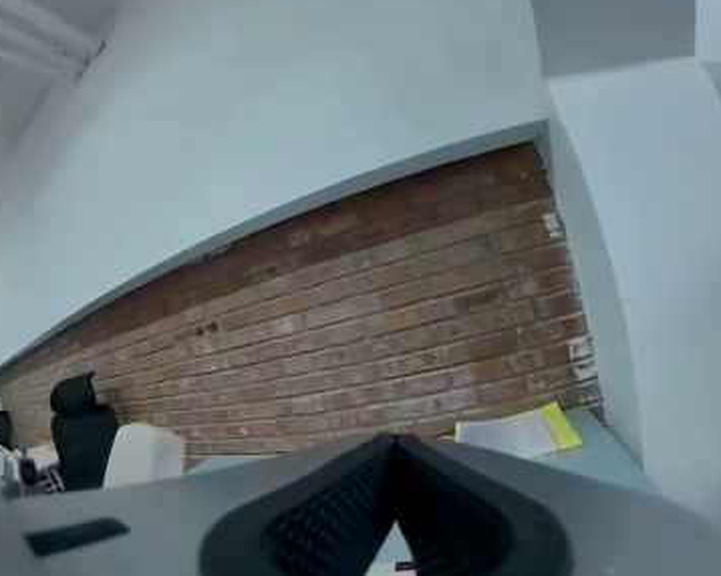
In the real scene, the spot at (x=150, y=150) and the spot at (x=669, y=421) are separated by 159.1 cm, point to point.
The z-distance from the camera to the spot at (x=150, y=150) is 90.5 cm.
In camera coordinates, the spot at (x=254, y=361) has a depth of 91.4 cm.
The camera depth at the spot at (x=669, y=421) is 37.7 cm.
Between the spot at (x=675, y=268) and the spot at (x=568, y=178), the one that lies farther from the camera is the spot at (x=568, y=178).
The distance of the spot at (x=568, y=178) from the spot at (x=421, y=385) is about 59.5 cm.
Straight-line distance, the spot at (x=581, y=210) to the spot at (x=675, y=268): 21.7 cm.
